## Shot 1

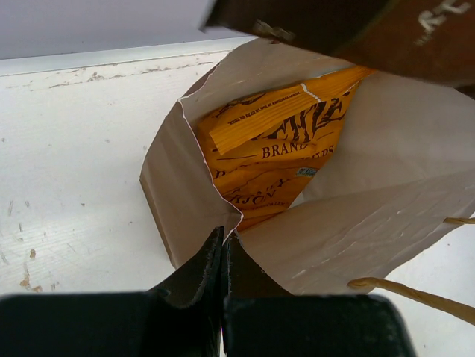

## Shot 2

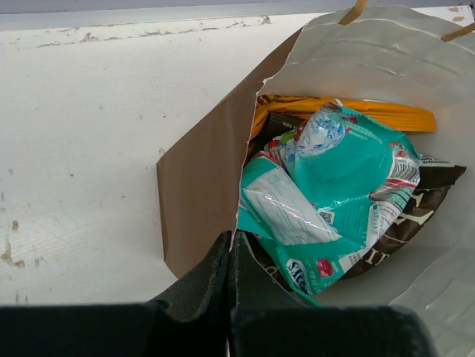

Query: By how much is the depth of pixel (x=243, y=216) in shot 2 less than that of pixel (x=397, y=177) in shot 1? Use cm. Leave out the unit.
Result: 5.5
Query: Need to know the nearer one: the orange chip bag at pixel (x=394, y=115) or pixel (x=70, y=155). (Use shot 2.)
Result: orange chip bag at pixel (x=394, y=115)
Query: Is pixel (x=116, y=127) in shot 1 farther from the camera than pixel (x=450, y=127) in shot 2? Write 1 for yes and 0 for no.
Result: 1
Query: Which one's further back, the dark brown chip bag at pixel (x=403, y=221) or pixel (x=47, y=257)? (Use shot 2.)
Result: pixel (x=47, y=257)
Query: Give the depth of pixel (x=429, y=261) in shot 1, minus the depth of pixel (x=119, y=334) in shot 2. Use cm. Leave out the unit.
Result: 46.3
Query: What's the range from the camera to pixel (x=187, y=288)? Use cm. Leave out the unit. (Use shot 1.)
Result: 8.0
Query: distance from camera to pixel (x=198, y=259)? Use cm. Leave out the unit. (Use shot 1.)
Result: 10.5
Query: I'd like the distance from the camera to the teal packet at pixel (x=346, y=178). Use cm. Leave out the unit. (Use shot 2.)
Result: 20.6
